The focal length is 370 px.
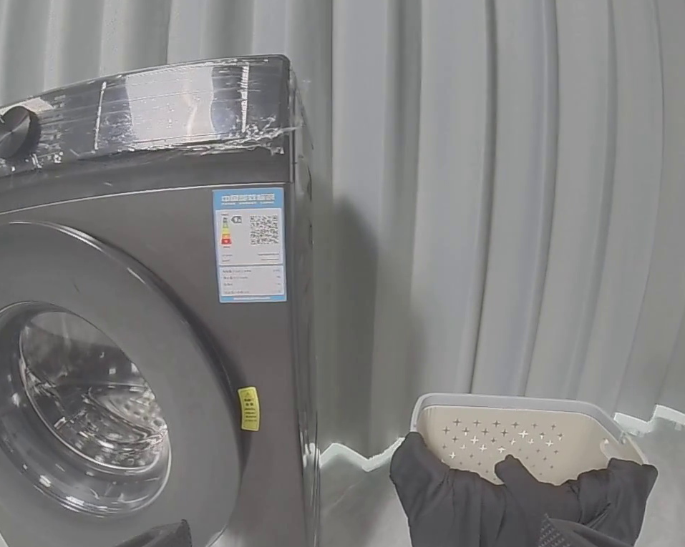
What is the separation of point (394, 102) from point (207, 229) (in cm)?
66.0

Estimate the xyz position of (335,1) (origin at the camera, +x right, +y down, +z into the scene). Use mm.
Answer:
(-23, -701, 865)

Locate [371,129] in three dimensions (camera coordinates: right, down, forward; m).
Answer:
(0.065, -0.340, 0.862)

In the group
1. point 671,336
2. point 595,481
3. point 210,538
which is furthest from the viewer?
point 671,336

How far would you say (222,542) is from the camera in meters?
0.419

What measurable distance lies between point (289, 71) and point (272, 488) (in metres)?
0.464

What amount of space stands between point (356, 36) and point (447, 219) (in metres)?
0.503

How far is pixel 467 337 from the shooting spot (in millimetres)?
935

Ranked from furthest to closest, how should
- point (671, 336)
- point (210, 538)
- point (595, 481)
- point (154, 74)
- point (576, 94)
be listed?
point (671, 336), point (576, 94), point (595, 481), point (210, 538), point (154, 74)

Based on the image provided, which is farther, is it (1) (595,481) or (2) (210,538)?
(1) (595,481)

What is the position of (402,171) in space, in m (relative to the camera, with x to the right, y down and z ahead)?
(0.144, -0.250, 0.904)

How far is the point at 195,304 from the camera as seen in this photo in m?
0.367

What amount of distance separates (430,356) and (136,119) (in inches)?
34.91

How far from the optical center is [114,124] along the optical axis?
1.083ft

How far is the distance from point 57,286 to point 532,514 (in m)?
0.636

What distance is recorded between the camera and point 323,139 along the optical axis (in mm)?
897

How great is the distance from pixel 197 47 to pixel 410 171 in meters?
0.591

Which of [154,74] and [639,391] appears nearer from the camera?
[154,74]

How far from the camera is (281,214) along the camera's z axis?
1.170 feet

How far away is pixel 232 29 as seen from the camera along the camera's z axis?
0.813 m

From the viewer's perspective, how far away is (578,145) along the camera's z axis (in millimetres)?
921

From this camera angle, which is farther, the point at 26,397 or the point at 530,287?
the point at 530,287

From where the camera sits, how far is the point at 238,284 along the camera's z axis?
14.38 inches
